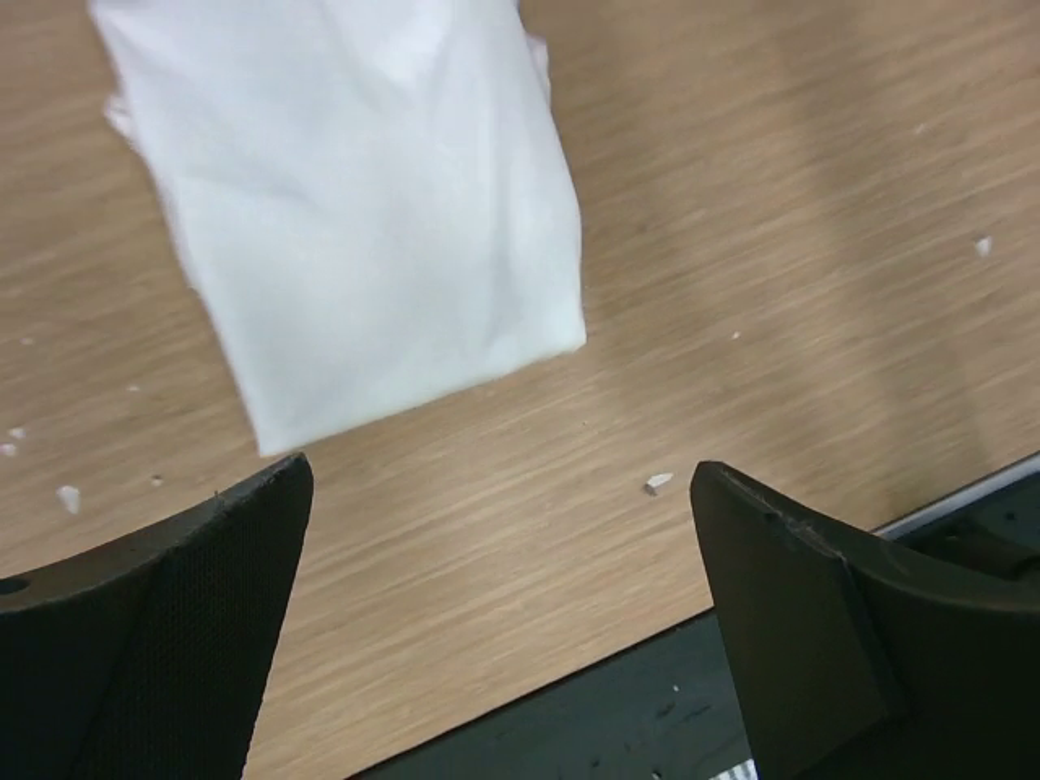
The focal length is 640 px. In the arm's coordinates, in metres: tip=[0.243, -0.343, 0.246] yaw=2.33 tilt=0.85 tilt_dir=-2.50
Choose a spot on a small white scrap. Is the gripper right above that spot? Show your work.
Small white scrap: at (67, 494)
Where the gripper would land: (455, 408)
Error right in the picture ≈ -0.218 m
Error up in the picture ≈ -0.048 m
Picture right, in the arm's axes = (cos(yaw), sin(yaw)) = (cos(2.33), sin(2.33)) = (-0.688, 0.725)
Picture up, in the arm's axes = (-sin(yaw), cos(yaw)) = (-0.725, -0.688)
Move = error right × picture right + error up × picture up = -0.218 × (-0.688, 0.725) + (-0.048) × (-0.725, -0.688) = (0.185, -0.125) m
Goal = tip + move = (0.243, -0.343) + (0.185, -0.125) = (0.428, -0.468) m
Distance to move = √(0.185² + (-0.125)²) = 0.223 m
Lined up (within 0.02 m)? 0.223 ≥ 0.02, so no
